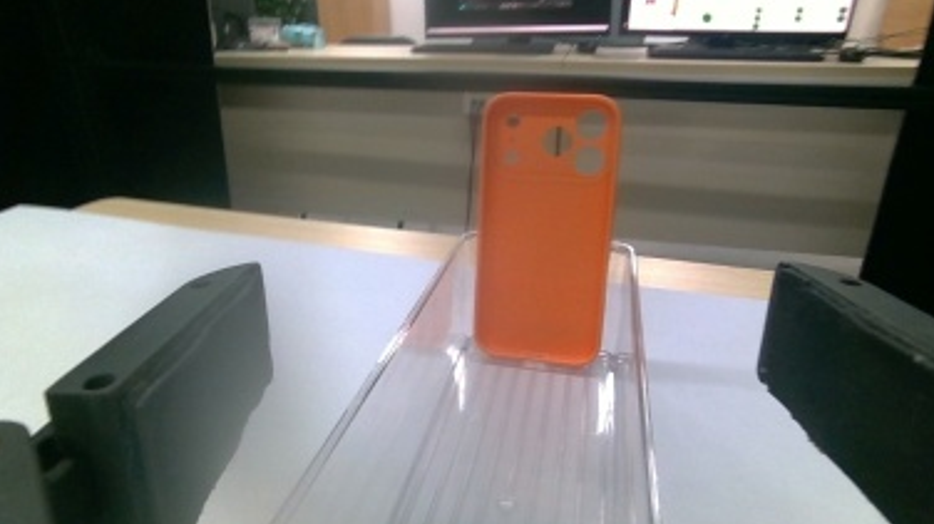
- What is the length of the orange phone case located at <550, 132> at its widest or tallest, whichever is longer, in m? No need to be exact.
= 0.15
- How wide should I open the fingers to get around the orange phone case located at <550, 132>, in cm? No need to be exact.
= 7
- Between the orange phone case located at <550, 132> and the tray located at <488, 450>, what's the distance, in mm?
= 170
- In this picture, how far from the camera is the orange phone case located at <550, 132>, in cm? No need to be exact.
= 30
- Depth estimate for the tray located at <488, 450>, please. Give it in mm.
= 261
